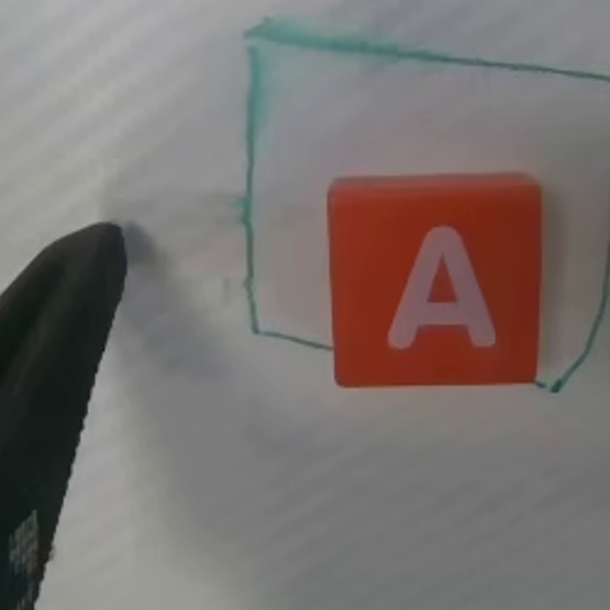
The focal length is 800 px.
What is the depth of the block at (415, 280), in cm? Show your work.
True size ≈ 2.9 cm
Endpoints: (334, 282), (541, 277)
Apparent size = √((541 − 334)² + (282 − 277)²) = 207 px
Distance = focal length × true size ÷ apparent size = 800 × 2.9 ÷ 207 = 11.2 cm
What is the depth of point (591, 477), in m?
0.135
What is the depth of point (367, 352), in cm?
11.5
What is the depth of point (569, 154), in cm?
12.0
